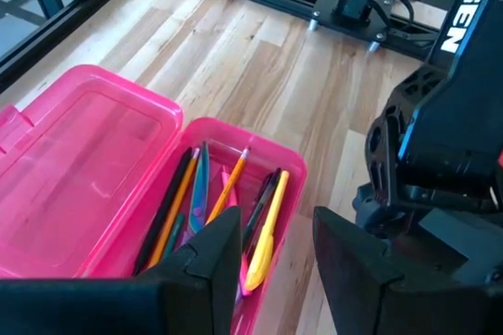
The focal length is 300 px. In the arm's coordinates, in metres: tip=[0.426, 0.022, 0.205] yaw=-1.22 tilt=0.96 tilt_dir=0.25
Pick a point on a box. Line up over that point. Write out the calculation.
Box: at (62, 181)
Where the gripper would land: (235, 314)
Offset right in the picture ≈ -0.187 m
Offset up in the picture ≈ 0.122 m
Picture right, in the arm's axes = (cos(yaw), sin(yaw)) = (cos(-1.22), sin(-1.22)) = (0.344, -0.939)
Picture up, in the arm's axes = (-sin(yaw), cos(yaw)) = (0.939, 0.344)
Move = offset right · picture right + offset up · picture up = -0.187 · (0.344, -0.939) + 0.122 · (0.939, 0.344) = (0.050, 0.218) m
Target = tip + move = (0.426, 0.022) + (0.050, 0.218) = (0.476, 0.240) m
Length of the move = √(0.050² + 0.218²) = 0.224 m
Lined up before the move (within 0.02 m)? 0.224 ≥ 0.02, so no
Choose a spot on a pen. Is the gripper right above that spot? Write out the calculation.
Pen: at (262, 257)
Where the gripper would land: (235, 314)
Offset right in the picture ≈ 0.021 m
Offset up in the picture ≈ 0.045 m
Picture right, in the arm's axes = (cos(yaw), sin(yaw)) = (cos(-1.22), sin(-1.22)) = (0.344, -0.939)
Picture up, in the arm's axes = (-sin(yaw), cos(yaw)) = (0.939, 0.344)
Move = offset right · picture right + offset up · picture up = 0.021 · (0.344, -0.939) + 0.045 · (0.939, 0.344) = (0.049, -0.004) m
Target = tip + move = (0.426, 0.022) + (0.049, -0.004) = (0.475, 0.018) m
Length of the move = √(0.049² + (-0.004)²) = 0.049 m
Lined up (within 0.02 m)? 0.049 ≥ 0.02, so no
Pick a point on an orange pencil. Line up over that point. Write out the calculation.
Orange pencil: at (176, 203)
Where the gripper would land: (235, 314)
Offset right in the picture ≈ -0.066 m
Offset up in the picture ≈ 0.104 m
Picture right, in the arm's axes = (cos(yaw), sin(yaw)) = (cos(-1.22), sin(-1.22)) = (0.344, -0.939)
Picture up, in the arm's axes = (-sin(yaw), cos(yaw)) = (0.939, 0.344)
Move = offset right · picture right + offset up · picture up = -0.066 · (0.344, -0.939) + 0.104 · (0.939, 0.344) = (0.075, 0.098) m
Target = tip + move = (0.426, 0.022) + (0.075, 0.098) = (0.501, 0.120) m
Length of the move = √(0.075² + 0.098²) = 0.123 m
Lined up before the move (within 0.02 m)? 0.123 ≥ 0.02, so no
